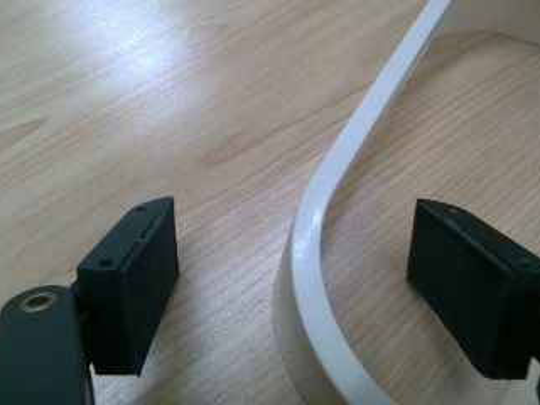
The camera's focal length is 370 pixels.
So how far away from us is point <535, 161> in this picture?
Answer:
Depth: 12.8 centimeters.
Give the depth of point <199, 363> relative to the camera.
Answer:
Its depth is about 9.3 centimeters.
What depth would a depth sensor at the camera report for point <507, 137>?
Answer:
13.3 centimeters.
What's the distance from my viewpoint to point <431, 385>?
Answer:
Roughly 9.2 centimeters.
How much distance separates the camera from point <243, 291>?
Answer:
10.3 centimeters.
